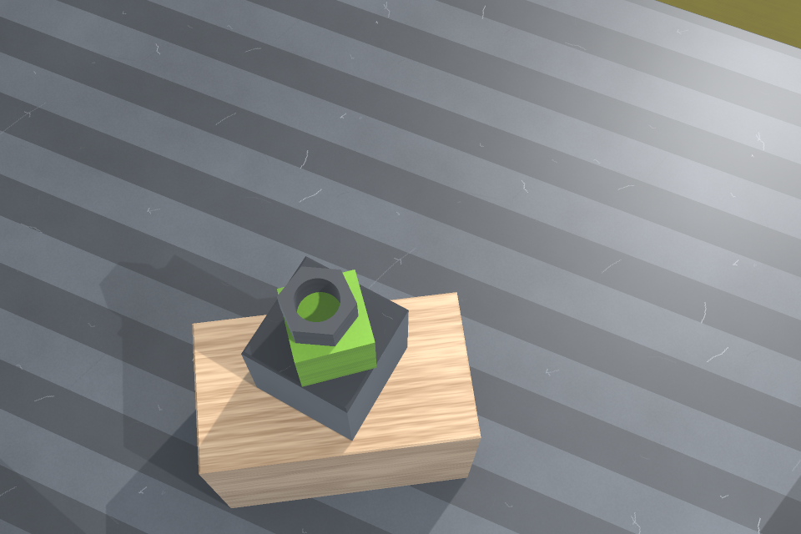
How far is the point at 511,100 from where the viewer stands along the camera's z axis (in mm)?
453

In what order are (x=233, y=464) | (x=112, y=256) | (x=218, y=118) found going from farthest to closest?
(x=218, y=118) → (x=112, y=256) → (x=233, y=464)

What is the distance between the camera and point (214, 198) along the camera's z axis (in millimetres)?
431

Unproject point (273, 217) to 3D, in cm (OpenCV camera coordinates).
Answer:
(-5.7, -2.2, 42.7)

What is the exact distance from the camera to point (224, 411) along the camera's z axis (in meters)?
0.321

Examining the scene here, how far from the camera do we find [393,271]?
417mm

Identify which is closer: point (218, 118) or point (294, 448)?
point (294, 448)

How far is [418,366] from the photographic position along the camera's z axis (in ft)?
1.076

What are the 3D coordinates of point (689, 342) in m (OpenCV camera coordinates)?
(0.123, 0.032, 0.404)

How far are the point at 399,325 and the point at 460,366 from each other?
0.043 meters

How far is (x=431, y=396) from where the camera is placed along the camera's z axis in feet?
1.062

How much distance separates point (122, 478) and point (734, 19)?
0.802 metres

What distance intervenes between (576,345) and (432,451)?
10.3cm

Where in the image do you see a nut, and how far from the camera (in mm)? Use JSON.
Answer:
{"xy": [308, 286], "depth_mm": 268}

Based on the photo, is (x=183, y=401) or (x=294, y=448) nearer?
(x=294, y=448)

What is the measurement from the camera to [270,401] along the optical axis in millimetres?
323

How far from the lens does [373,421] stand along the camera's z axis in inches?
12.61

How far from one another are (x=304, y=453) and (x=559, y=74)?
23.7 centimetres
